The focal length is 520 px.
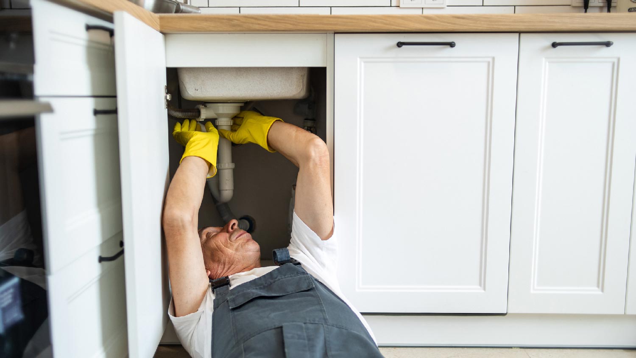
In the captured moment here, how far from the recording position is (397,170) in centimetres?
145

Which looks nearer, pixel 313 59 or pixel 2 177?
pixel 2 177

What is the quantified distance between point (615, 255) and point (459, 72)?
0.70 m

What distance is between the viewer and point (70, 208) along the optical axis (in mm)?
911

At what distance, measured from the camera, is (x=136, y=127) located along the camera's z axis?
1.08 meters

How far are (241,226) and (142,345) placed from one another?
2.89 feet

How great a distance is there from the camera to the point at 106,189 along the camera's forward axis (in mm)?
1079

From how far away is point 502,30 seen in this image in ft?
4.57

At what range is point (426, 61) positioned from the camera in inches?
55.6

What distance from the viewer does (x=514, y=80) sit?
142 centimetres

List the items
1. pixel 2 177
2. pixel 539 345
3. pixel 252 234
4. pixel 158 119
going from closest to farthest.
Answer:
pixel 2 177
pixel 158 119
pixel 539 345
pixel 252 234

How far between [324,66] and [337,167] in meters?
0.28

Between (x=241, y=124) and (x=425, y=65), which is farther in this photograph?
(x=241, y=124)

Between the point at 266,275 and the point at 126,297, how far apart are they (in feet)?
1.10

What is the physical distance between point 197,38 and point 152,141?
35 cm

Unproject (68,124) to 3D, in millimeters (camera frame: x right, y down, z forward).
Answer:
(-434, -95, 897)

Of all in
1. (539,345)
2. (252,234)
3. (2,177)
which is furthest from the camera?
(252,234)

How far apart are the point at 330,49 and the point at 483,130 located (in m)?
0.48

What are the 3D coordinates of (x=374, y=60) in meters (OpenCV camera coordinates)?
(0.15, -0.33, 1.41)

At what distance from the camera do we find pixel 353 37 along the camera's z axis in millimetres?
1401

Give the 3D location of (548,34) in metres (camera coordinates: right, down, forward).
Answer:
(0.63, -0.39, 1.40)

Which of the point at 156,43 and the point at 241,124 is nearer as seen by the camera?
the point at 156,43

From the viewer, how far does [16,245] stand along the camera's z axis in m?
0.78
